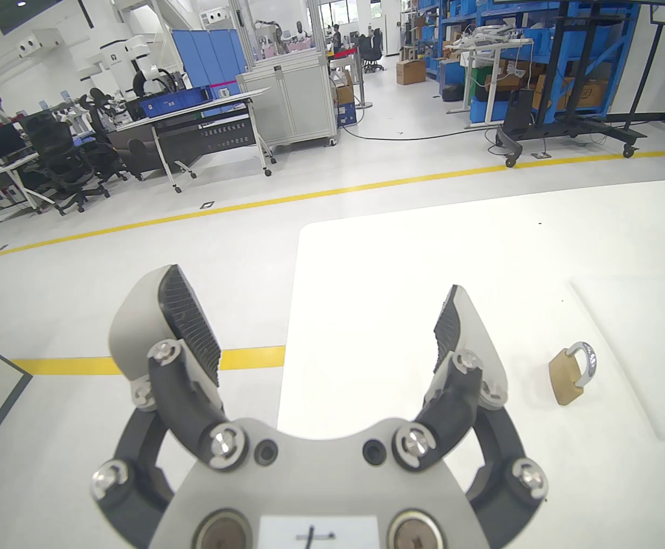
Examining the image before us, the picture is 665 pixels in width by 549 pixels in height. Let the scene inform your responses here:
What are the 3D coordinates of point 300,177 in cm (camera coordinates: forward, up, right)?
(254.6, 96.5, -32.4)

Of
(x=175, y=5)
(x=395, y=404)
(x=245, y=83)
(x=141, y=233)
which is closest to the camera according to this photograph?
(x=395, y=404)

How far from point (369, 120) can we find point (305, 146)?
1.082 metres

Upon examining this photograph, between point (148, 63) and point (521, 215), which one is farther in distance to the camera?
point (148, 63)

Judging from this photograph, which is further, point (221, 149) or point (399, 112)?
point (399, 112)

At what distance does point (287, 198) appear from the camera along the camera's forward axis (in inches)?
89.76

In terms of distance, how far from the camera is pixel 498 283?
352 mm

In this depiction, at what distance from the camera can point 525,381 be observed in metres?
0.260

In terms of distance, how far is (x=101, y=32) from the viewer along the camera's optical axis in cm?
430.8

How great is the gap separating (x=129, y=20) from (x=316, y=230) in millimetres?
7827

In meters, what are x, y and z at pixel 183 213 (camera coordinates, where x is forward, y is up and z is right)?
(2.440, 0.599, -1.457)

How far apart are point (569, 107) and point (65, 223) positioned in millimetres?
5332

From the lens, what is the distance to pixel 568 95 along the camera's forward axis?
2.108 m

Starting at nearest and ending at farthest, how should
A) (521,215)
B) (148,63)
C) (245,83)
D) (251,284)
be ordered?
1. (521,215)
2. (251,284)
3. (245,83)
4. (148,63)

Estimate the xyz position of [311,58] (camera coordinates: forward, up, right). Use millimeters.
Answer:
(2528, 2205, -216)

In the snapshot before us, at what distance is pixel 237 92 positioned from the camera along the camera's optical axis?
9.678 ft

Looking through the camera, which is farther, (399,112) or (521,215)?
(399,112)

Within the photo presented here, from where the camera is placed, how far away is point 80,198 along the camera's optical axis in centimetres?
316.7

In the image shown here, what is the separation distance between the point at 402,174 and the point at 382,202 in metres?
0.487

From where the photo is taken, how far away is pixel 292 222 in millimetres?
1967

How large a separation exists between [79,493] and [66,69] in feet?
22.801

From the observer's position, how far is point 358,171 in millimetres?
2434

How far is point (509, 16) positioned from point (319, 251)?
4653mm
